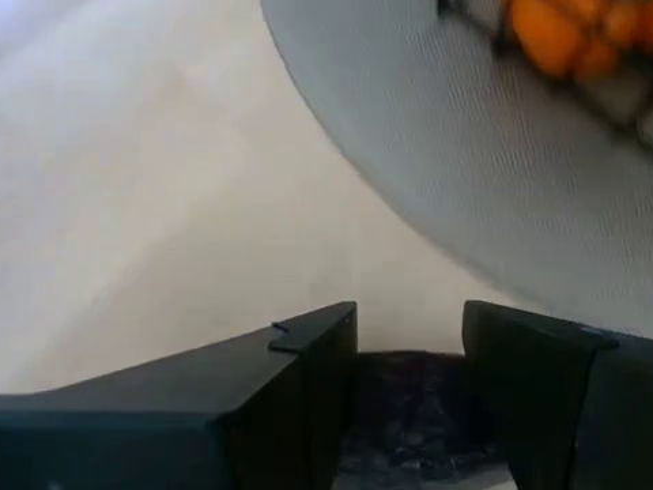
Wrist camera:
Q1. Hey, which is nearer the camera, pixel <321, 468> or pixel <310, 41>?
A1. pixel <321, 468>

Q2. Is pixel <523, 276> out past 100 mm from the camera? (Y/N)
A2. Y

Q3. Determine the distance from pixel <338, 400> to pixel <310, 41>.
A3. ~146 mm

